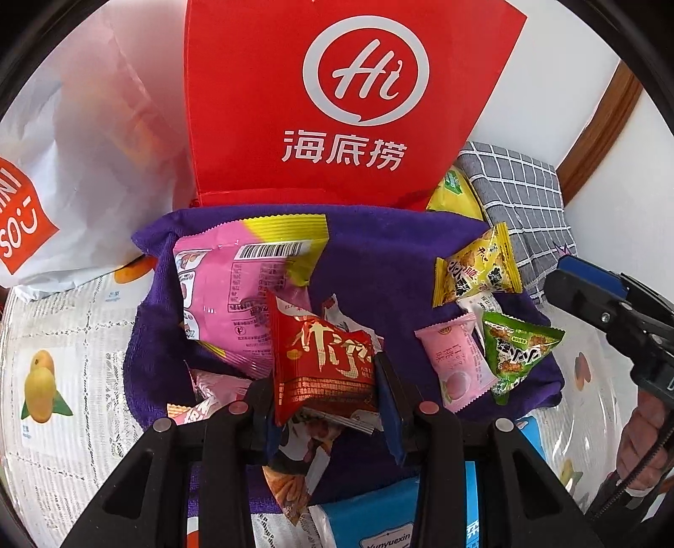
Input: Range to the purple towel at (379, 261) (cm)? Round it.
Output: The depth is 23 cm.
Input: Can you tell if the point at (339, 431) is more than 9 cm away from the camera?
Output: Yes
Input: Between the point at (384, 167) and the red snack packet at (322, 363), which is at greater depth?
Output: The point at (384, 167) lies farther out.
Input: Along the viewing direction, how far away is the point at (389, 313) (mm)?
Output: 207 mm from the camera.
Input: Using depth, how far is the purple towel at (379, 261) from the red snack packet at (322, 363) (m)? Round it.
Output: About 0.16 m, straight-line.
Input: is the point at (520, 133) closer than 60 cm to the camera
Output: Yes
